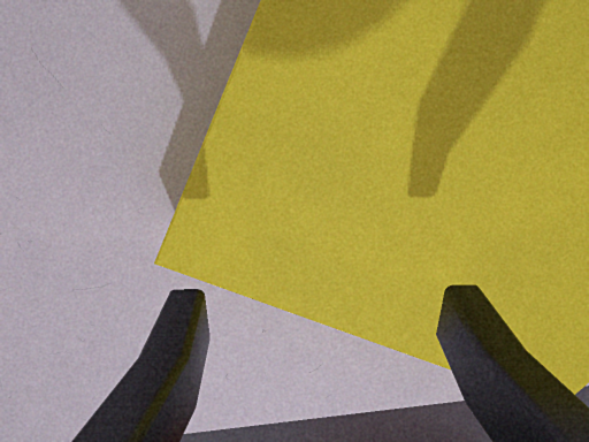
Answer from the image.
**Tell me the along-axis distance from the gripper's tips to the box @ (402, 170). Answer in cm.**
Still 4.1 centimetres.

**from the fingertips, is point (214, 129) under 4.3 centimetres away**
Nope

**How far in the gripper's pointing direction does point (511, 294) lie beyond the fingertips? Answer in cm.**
Around 4.2 centimetres to go.

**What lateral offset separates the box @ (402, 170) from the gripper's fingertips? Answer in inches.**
Maybe 1.1 inches right.

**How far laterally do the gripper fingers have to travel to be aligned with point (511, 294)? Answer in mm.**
Just about 77 millimetres right.

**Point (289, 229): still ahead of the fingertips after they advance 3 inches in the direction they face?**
Nope

